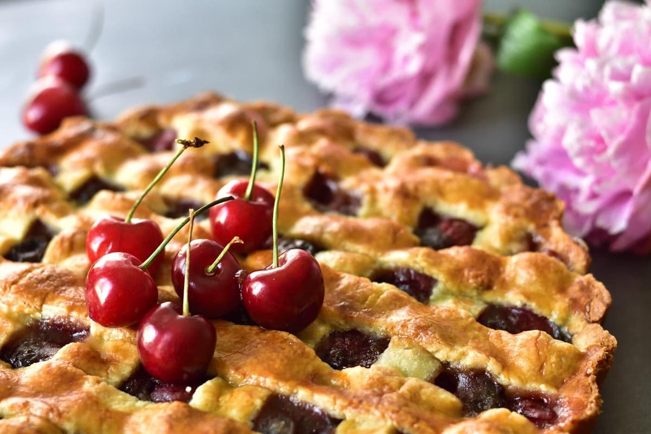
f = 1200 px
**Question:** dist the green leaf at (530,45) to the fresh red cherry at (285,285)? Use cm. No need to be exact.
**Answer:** 24 cm.

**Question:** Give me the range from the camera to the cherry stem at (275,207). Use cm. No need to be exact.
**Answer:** 35 cm.

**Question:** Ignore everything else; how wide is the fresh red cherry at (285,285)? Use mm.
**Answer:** 23 mm.

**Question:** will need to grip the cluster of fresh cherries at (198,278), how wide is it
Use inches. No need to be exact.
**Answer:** 3 in.

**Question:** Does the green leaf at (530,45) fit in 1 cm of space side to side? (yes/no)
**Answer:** No.

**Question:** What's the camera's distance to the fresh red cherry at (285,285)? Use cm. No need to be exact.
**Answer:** 33 cm.

